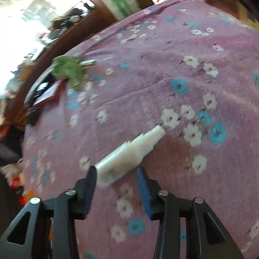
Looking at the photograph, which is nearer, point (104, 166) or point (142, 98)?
point (104, 166)

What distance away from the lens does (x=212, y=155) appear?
0.365 ft

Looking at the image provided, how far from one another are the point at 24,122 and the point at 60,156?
1028mm

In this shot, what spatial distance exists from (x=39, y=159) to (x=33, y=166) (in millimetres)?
45

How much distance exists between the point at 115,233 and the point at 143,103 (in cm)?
18.6

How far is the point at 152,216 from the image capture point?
6.3 cm

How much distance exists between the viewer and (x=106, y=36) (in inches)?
12.18

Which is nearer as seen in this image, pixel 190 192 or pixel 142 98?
pixel 190 192

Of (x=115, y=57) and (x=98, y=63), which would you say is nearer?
(x=115, y=57)

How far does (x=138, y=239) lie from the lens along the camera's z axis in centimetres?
10.6

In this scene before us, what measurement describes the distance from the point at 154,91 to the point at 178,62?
0.07 m

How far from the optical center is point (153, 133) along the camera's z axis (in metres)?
0.14

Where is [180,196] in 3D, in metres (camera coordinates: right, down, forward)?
(0.058, 0.071, 0.111)

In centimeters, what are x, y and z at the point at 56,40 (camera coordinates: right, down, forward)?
(-34.6, -46.4, 41.0)

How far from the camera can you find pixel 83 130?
0.20 m

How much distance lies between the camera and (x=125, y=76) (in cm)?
20.6

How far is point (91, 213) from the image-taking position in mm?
143

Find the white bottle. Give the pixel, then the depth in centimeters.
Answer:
(132, 149), 12.9 centimeters
